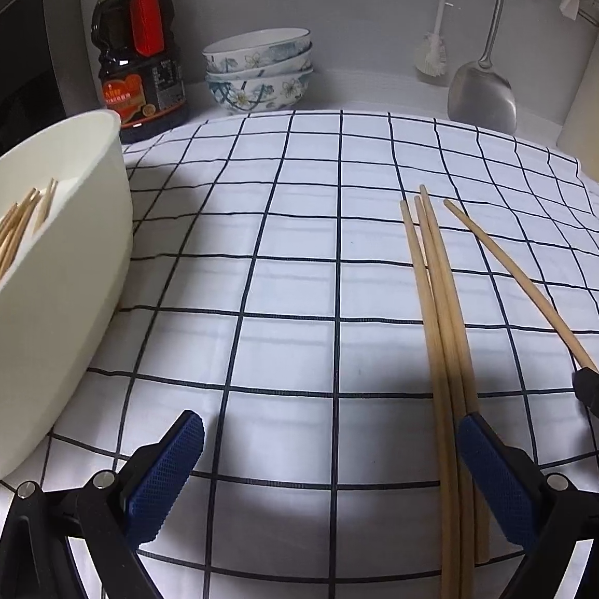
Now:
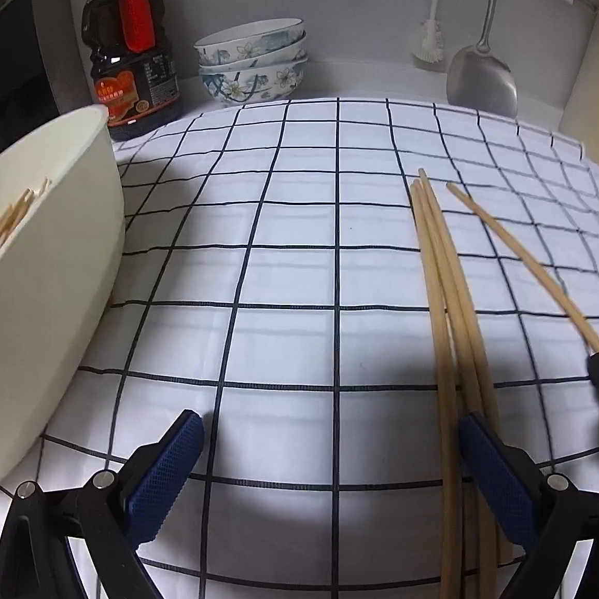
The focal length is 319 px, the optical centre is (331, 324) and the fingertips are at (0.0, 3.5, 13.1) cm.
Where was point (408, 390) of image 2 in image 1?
[404, 398]
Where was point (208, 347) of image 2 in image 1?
[214, 353]
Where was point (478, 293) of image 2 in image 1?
[470, 308]
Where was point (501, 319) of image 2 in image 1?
[491, 333]
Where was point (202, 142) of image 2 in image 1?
[207, 150]
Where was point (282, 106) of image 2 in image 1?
[287, 116]
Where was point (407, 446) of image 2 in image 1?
[404, 450]
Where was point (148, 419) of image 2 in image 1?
[156, 420]
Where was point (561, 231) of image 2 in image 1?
[554, 247]
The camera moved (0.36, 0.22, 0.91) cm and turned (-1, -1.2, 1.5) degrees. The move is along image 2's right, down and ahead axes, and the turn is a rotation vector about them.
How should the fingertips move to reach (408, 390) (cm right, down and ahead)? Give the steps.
Same point in image 1: (404, 398)
Lens distortion: small
Without the rotation = (404, 398) rotated by (1, 1.2, -1.5) degrees = (413, 390)
Shift in x = 413 - 408 = 5 px, too small to triangulate
Estimated depth ~ 12.4 cm
Right of the camera ~ 3.1 cm
Down from the camera ~ 2.7 cm
From the fingertips = (right, down, depth) - fingertips = (3.1, 2.7, 12.4) - (0.0, 3.5, 13.1) = (3.1, -0.8, -0.7) cm
Between the fingers? maybe
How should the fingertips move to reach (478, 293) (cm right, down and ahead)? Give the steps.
Same point in image 1: (470, 308)
Lens distortion: too large to triangulate
Estimated depth ~ 15.2 cm
Right of the camera ~ 7.6 cm
Down from the camera ~ -1.6 cm
From the fingertips = (right, down, depth) - fingertips = (7.6, -1.6, 15.2) - (0.0, 3.5, 13.1) = (7.6, -5.1, 2.1) cm
Between the fingers? no
